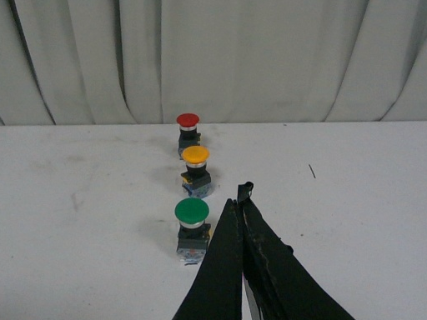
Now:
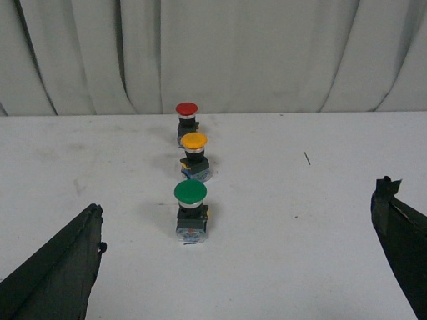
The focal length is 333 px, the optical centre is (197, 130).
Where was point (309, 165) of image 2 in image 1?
[314, 178]
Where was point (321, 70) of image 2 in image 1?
[326, 79]
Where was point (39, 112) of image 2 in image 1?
[37, 122]
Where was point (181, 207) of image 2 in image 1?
[182, 226]
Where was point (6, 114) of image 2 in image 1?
[3, 124]
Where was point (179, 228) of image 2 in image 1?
[180, 248]
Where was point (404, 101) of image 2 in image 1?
[411, 110]
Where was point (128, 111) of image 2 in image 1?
[128, 121]
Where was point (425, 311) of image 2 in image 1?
on the gripper
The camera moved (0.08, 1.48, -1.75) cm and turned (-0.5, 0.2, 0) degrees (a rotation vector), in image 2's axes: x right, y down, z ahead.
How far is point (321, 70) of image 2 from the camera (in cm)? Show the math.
In image 1: (326, 79)
Lens distortion: small
With the camera's turn undone = (326, 79) rotated by (0.5, -0.2, 0) degrees = (325, 76)
Parallax in y = 76 − 70 = 6 px, too small to triangulate
Depth by eye ≈ 64.6 cm
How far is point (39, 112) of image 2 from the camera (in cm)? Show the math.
In image 1: (37, 122)
Lens distortion: small
With the camera's turn undone = (37, 122) rotated by (0.5, -0.2, 0) degrees = (36, 119)
Parallax in y = 119 − 112 = 7 px, too small to triangulate
Depth by eye ≈ 71.6 cm
